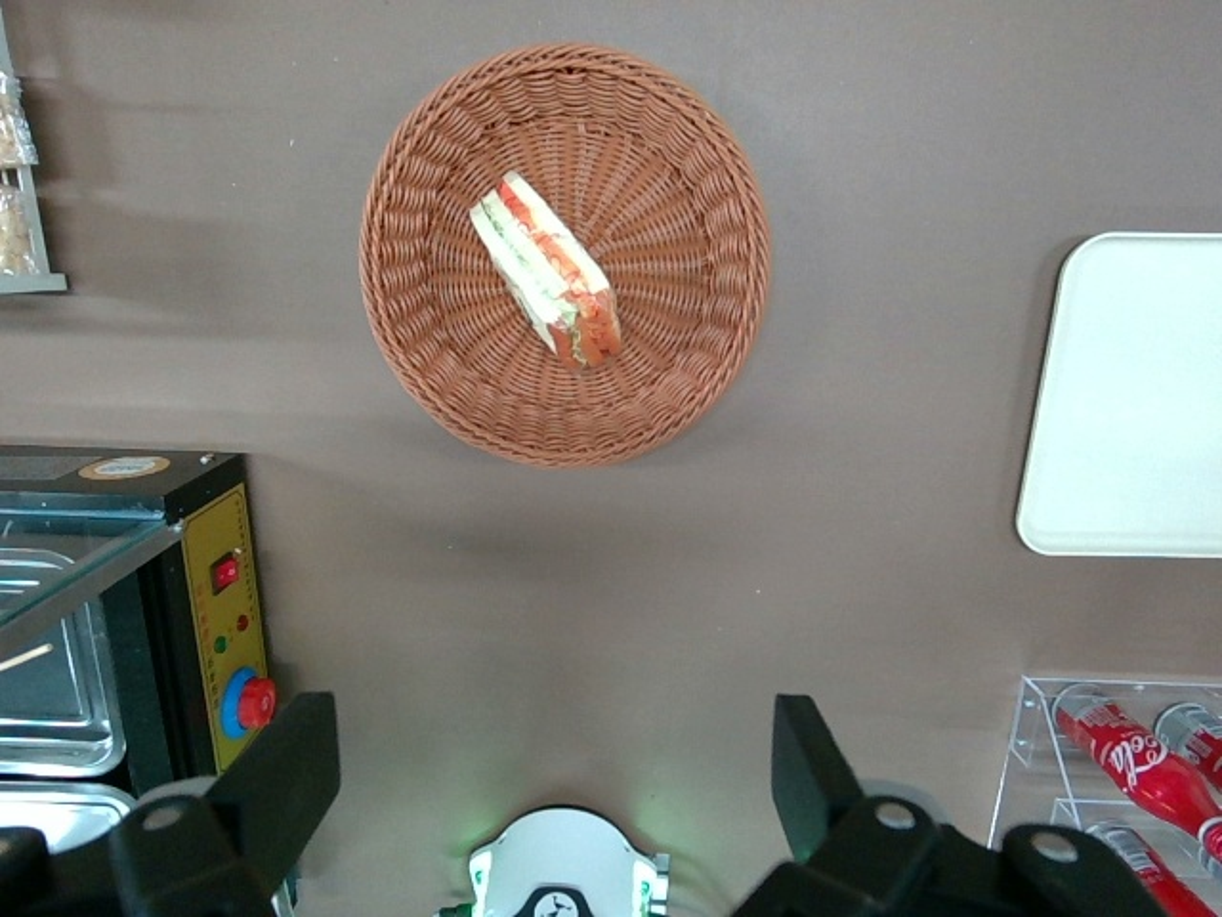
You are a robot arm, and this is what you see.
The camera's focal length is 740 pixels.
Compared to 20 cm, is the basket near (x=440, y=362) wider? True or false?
True.
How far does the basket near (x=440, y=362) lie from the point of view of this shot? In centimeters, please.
Around 57.5 cm.
